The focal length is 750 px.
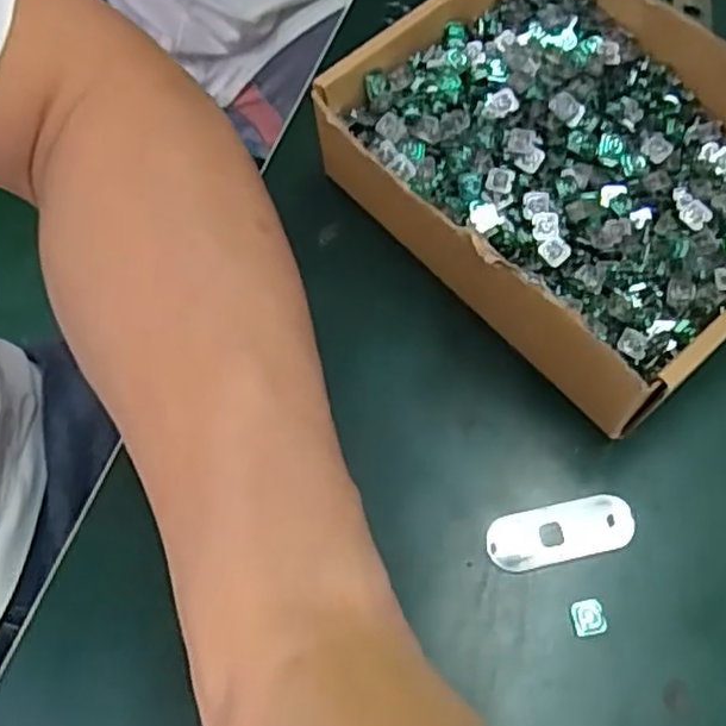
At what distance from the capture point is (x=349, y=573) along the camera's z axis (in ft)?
0.648

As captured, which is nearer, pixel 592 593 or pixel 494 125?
pixel 592 593

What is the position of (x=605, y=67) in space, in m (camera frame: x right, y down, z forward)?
(0.100, -0.122, 0.298)

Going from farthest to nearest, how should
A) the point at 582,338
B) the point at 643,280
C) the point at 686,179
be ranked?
the point at 686,179
the point at 643,280
the point at 582,338

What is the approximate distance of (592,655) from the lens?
0.236m

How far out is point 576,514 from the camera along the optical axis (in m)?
0.253

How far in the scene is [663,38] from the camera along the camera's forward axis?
0.295 meters

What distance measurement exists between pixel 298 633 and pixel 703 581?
14.3 centimetres

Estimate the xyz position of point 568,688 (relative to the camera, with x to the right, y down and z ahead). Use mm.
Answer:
(64, 100, 233)

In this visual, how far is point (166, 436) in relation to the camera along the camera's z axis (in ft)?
0.730

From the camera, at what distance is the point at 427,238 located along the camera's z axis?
267mm

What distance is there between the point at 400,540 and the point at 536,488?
5.0cm

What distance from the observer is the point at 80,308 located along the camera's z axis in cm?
25.9

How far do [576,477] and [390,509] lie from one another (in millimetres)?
65

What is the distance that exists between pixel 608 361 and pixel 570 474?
53mm

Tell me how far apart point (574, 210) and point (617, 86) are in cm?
6.3

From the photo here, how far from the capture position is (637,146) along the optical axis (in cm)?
29.0

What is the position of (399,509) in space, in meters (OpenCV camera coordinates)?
(0.013, 0.051, 0.264)

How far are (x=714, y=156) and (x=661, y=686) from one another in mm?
197

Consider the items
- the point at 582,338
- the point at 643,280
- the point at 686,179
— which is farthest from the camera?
the point at 686,179

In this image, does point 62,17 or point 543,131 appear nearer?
point 62,17

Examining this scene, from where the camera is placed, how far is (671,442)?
26.3cm

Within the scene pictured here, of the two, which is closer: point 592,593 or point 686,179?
point 592,593
